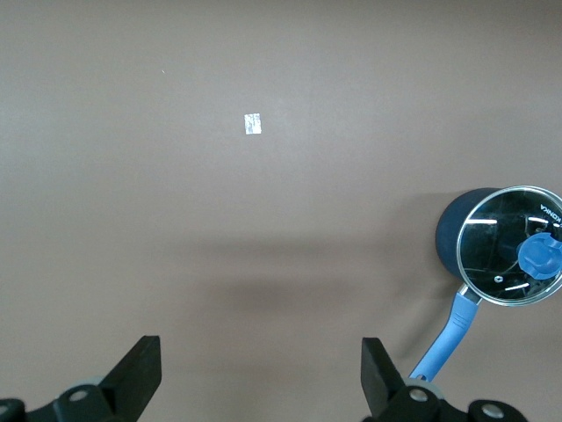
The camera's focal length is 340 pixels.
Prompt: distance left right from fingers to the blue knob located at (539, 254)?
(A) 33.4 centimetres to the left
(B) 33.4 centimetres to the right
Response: (B)

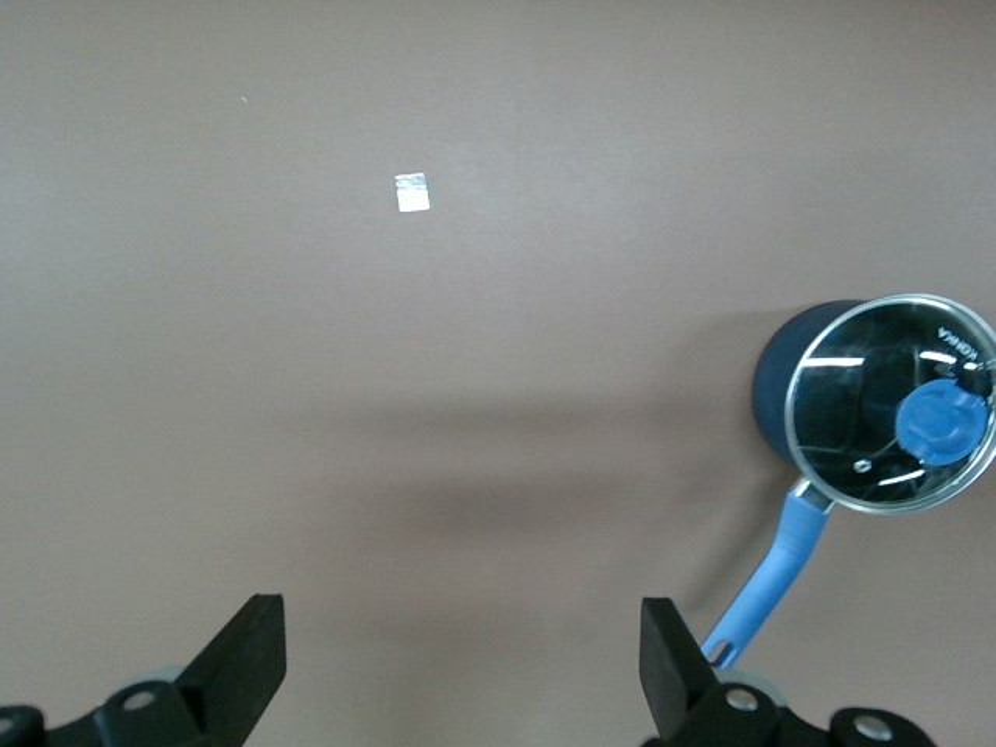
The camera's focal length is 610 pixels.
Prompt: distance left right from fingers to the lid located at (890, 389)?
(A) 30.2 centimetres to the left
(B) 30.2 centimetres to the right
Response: (B)

